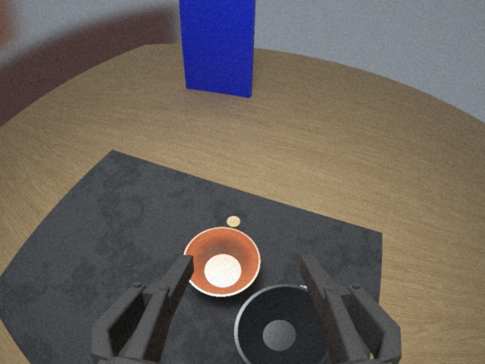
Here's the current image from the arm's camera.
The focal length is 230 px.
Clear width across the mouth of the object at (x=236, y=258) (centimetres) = 11.3
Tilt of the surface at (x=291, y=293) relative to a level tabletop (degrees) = 59
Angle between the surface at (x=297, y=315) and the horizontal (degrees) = 54
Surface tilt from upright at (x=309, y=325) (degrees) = 35
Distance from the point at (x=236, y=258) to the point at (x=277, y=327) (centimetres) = 13.6
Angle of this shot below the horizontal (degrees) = 45
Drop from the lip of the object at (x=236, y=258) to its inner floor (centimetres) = 4.4
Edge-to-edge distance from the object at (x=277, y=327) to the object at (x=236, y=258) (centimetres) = 2.1
